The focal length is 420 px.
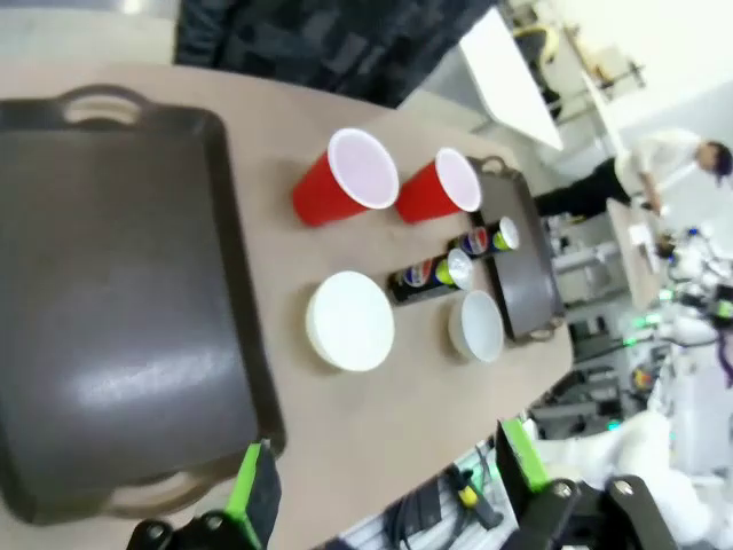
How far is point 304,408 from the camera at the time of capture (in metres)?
0.446

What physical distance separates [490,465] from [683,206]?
11.933 ft

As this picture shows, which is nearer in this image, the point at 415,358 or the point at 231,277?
the point at 231,277

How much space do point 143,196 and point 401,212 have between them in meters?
0.382

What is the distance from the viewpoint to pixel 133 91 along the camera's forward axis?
1.171 feet

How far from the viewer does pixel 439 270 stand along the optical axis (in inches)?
19.96

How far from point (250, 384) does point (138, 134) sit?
0.961 ft

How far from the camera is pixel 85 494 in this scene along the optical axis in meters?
0.266

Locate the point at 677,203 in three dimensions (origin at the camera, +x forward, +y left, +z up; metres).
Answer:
(3.092, -2.936, 0.734)

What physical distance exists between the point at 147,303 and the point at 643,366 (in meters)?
2.384

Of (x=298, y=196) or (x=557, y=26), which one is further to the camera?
(x=557, y=26)

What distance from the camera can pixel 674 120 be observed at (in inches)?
114.18

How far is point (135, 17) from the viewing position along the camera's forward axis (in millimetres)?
1212

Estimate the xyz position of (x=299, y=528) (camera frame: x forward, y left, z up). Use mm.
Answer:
(397, 73, -272)

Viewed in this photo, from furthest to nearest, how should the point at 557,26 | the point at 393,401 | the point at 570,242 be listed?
the point at 557,26
the point at 570,242
the point at 393,401

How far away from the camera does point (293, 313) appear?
0.469m

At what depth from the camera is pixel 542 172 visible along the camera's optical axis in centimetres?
381.5

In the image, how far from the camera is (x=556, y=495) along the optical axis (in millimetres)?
83

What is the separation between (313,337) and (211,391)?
12.1 cm

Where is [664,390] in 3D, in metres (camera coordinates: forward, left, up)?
(1.943, -1.761, -0.642)

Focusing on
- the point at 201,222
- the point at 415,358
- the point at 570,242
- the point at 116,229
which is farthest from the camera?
the point at 570,242

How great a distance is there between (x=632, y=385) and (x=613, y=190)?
3.714ft

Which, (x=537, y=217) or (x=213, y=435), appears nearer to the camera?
(x=213, y=435)
